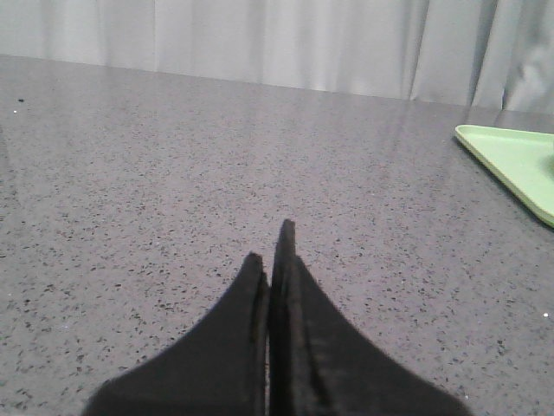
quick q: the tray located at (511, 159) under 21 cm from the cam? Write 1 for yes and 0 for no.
0
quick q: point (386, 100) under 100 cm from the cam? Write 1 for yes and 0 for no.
1
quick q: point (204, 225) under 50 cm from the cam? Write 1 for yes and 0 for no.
1
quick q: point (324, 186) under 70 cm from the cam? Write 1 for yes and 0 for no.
1
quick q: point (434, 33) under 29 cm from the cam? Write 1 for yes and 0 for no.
0
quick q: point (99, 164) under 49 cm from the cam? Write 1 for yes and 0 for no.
1
